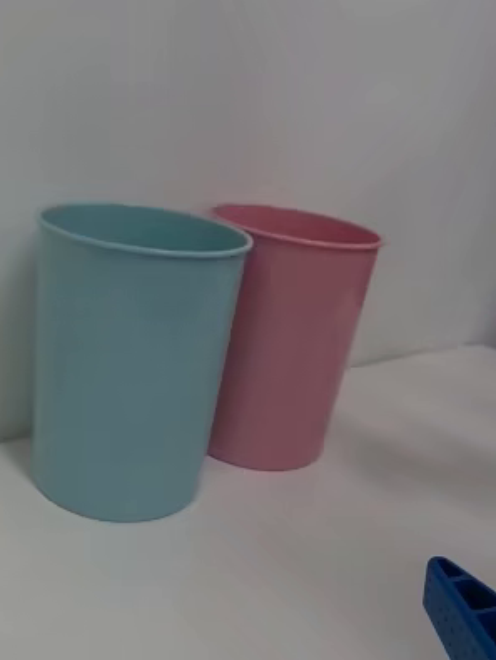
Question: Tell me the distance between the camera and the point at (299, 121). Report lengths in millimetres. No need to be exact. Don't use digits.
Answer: Seven hundred five millimetres

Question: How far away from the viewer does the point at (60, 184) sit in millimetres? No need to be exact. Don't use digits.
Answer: Five hundred fifty-one millimetres

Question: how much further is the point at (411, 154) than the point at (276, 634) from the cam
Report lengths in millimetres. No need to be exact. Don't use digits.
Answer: Four hundred thirty-three millimetres

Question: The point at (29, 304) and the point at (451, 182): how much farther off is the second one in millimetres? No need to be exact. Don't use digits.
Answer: Three hundred forty-five millimetres

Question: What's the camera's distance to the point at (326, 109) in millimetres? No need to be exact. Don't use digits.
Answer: Seven hundred twenty-six millimetres

